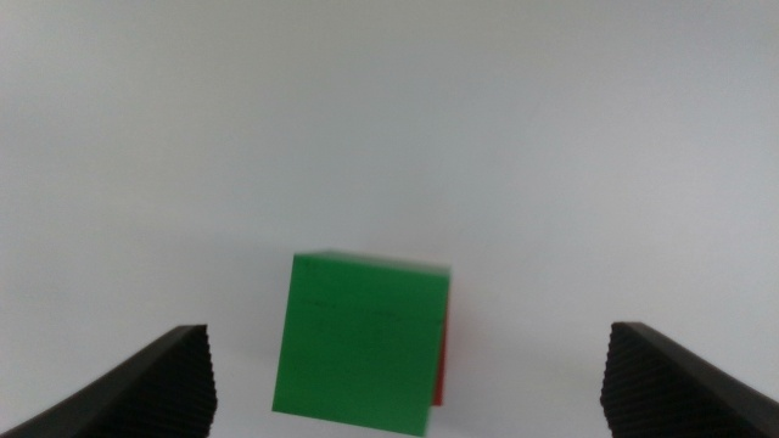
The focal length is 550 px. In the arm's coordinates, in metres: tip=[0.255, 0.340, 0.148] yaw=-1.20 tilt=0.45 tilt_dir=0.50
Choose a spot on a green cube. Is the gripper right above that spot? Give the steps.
Green cube: at (366, 304)
Where the gripper would land: (418, 345)
Gap right in the picture ≈ -0.016 m
Gap up in the picture ≈ 0.012 m
Picture right, in the arm's axes = (cos(yaw), sin(yaw)) = (cos(-1.20), sin(-1.20)) = (0.362, -0.932)
Picture up, in the arm's axes = (-sin(yaw), cos(yaw)) = (0.932, 0.362)
Move = gap right * picture right + gap up * picture up = -0.016 * (0.362, -0.932) + 0.012 * (0.932, 0.362) = (0.005, 0.019) m
New position = tip + move = (0.255, 0.340) + (0.005, 0.019) = (0.260, 0.359) m
Length of the move = sqrt(0.005^2 + 0.019^2) = 0.01965 m
Lined up (within 0.02 m)? 0.01965 < 0.02, so yes
